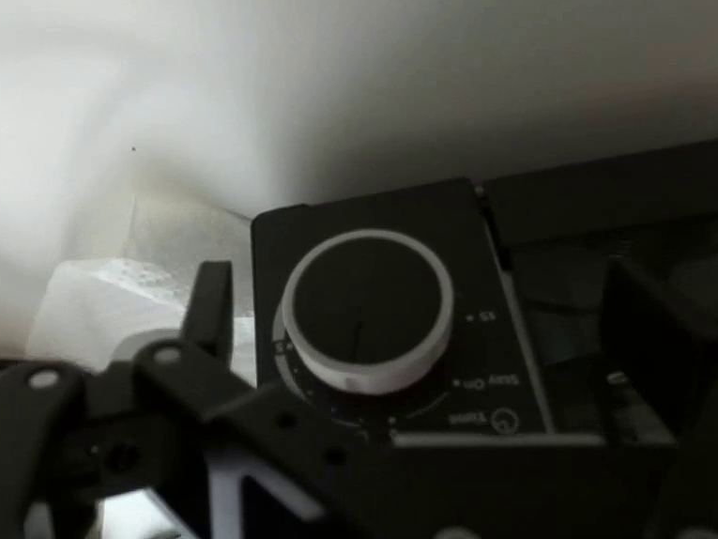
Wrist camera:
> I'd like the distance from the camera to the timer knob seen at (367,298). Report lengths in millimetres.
176
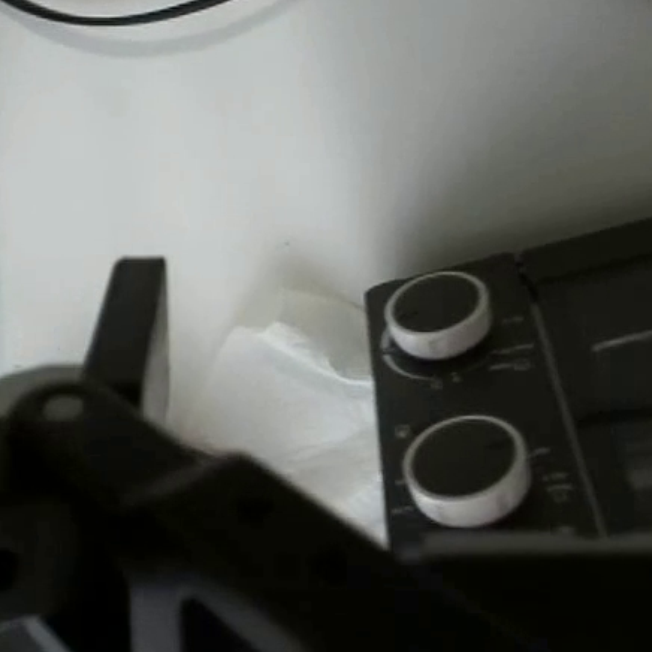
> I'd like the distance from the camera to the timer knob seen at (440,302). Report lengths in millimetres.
457
